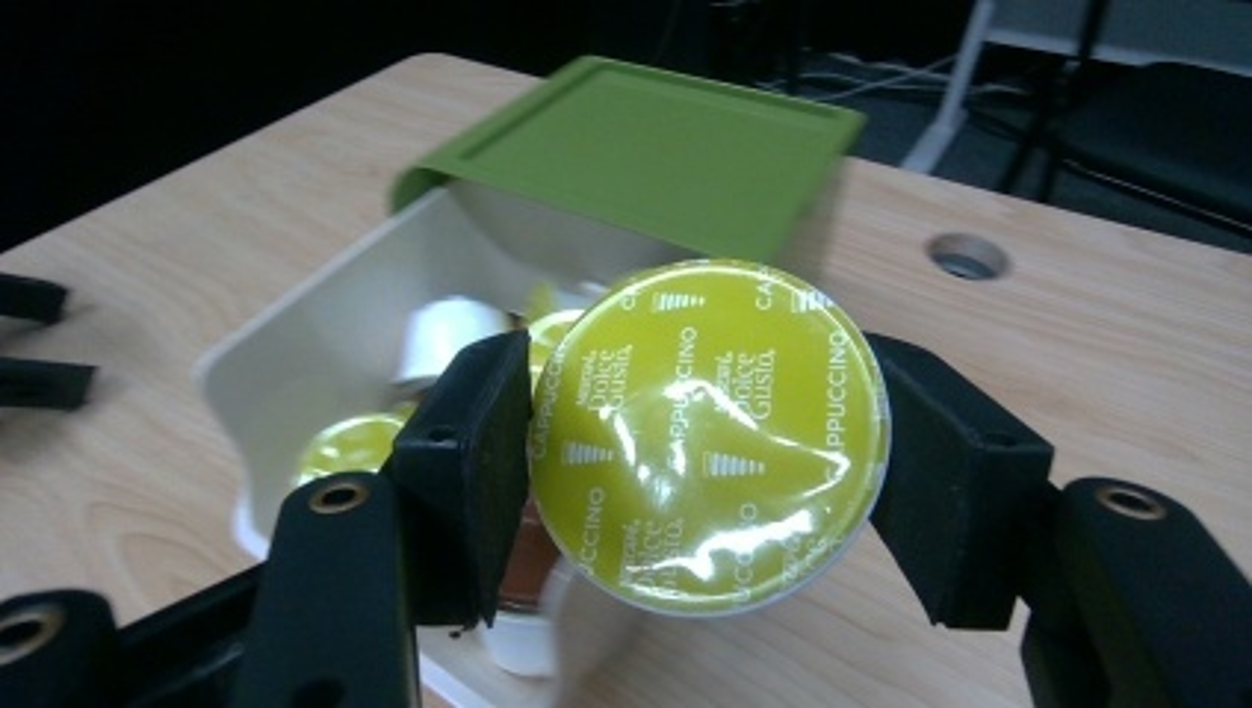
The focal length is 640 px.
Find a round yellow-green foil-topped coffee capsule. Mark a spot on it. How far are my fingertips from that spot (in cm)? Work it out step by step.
Where the fingertips would meet: pixel (675, 390), depth ~ 11.2 cm
Round yellow-green foil-topped coffee capsule: pixel (710, 423), depth ~ 8.4 cm
Ahead = object depth - fingertip depth = 8.4 - 11.2 = -2.8 cm
Right of the fingertips ~ 0.2 cm
Down from the fingertips ~ 0.3 cm
Total distance = sqrt(ahead**2 + right**2 + down**2) = sqrt((-2.8)**2 + 0.2**2 + 0.3**2) = 2.8 cm
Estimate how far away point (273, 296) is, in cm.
38.9
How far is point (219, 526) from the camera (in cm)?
28.1
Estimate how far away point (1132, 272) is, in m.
0.386
